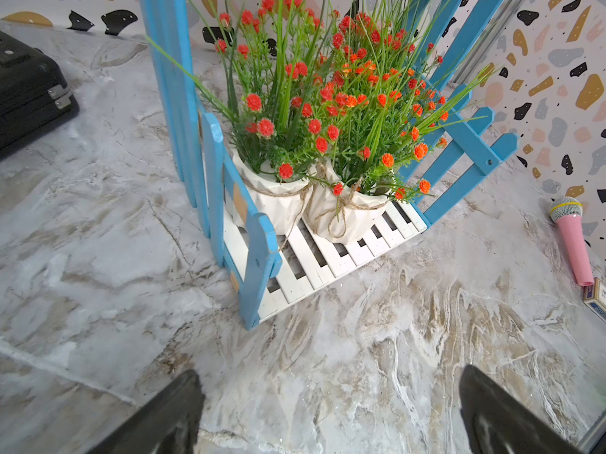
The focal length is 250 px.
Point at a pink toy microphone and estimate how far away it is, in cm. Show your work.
Pixel: (566, 213)
Edges: (563, 196), (577, 282)
Apparent size = sqrt((577 - 563)^2 + (282 - 196)^2) = 87 px
Actual size ≈ 16.5 cm
Distance = focal length * actual size / apparent size = 250 * 16.5 / 87 = 47.4 cm
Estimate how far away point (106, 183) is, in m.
0.275
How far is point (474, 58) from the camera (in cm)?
71.8
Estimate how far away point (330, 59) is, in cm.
21.4
